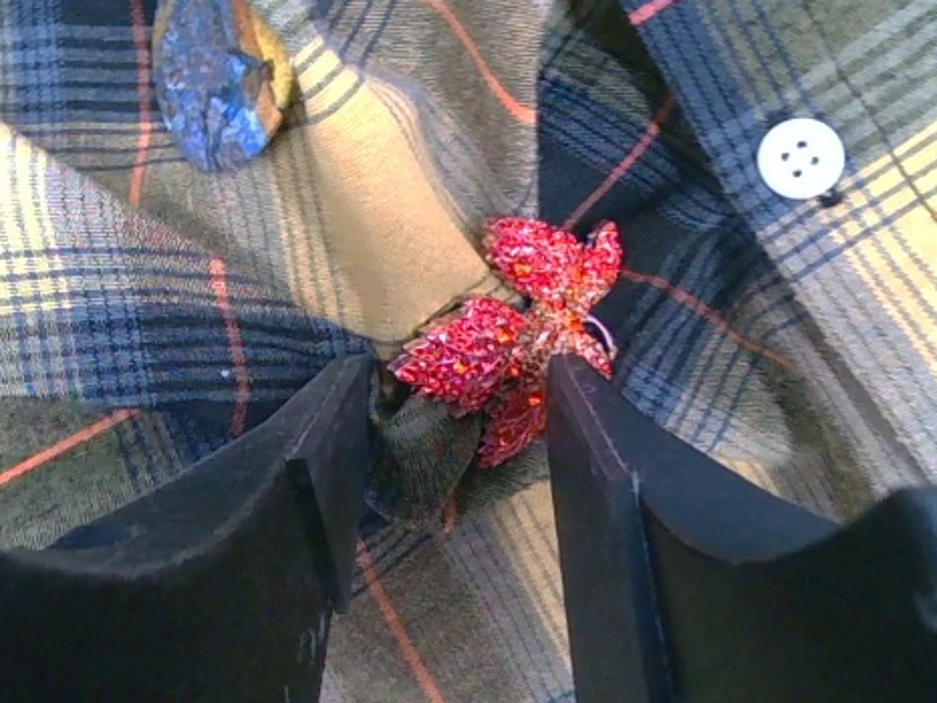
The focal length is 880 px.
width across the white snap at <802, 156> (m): 0.013
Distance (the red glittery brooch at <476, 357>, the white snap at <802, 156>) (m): 0.060
